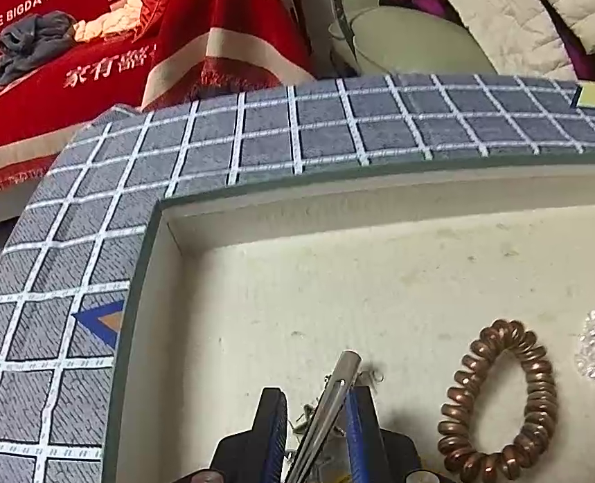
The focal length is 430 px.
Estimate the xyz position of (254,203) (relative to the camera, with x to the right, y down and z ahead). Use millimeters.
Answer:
(-19, -17, 194)

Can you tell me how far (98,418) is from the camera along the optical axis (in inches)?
5.89

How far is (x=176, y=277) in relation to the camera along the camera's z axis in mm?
189

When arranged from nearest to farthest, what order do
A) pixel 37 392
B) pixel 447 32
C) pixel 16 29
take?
pixel 37 392
pixel 447 32
pixel 16 29

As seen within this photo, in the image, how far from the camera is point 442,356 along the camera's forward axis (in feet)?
0.494

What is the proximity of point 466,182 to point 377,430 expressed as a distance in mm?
140

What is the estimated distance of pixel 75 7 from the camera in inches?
43.51

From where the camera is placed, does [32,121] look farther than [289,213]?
Yes

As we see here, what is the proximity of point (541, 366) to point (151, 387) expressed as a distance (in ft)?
0.461

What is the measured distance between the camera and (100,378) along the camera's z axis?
164 mm

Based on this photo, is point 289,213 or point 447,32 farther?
point 447,32

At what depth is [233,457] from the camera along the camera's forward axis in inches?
3.37

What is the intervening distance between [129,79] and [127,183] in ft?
2.131

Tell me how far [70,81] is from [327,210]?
0.879 m

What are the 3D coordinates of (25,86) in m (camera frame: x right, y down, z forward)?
(-0.653, -0.391, 0.833)

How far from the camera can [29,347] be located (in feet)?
0.581

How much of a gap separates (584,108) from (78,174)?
0.407 meters

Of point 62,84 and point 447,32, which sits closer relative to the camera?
point 447,32

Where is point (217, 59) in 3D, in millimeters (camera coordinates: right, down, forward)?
(-146, -334, 724)

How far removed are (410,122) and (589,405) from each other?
214 millimetres

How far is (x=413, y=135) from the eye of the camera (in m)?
0.267

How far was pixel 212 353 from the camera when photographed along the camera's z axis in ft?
0.539

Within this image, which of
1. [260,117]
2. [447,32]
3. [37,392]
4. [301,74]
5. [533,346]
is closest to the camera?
[533,346]
